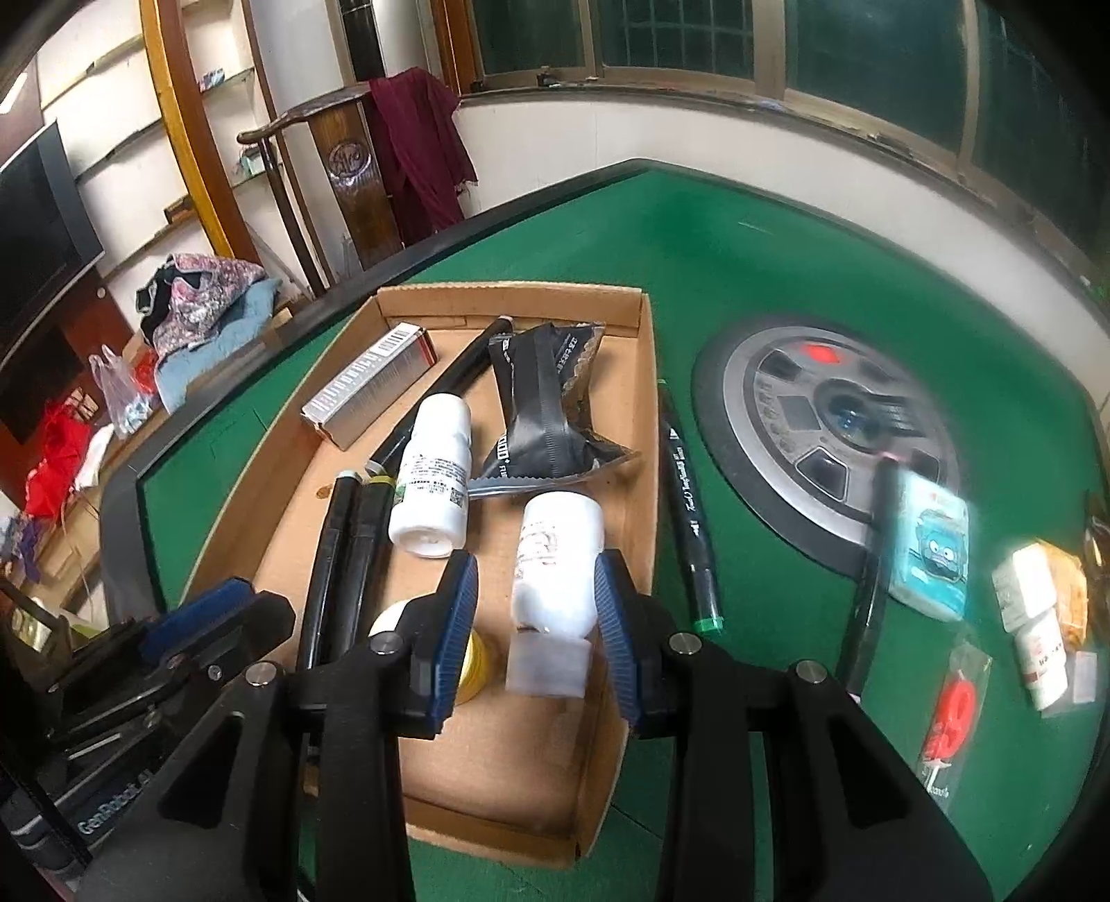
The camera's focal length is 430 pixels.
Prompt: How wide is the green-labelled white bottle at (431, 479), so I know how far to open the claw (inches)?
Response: 1.2in.

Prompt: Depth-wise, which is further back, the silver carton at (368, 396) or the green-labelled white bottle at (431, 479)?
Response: The silver carton.

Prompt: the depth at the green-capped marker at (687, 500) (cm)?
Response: 18.1cm.

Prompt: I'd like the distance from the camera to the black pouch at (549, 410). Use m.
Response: 0.178m.

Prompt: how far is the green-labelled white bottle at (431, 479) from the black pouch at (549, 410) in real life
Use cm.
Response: 5.7cm.

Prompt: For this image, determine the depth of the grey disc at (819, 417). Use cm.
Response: 21.8cm.

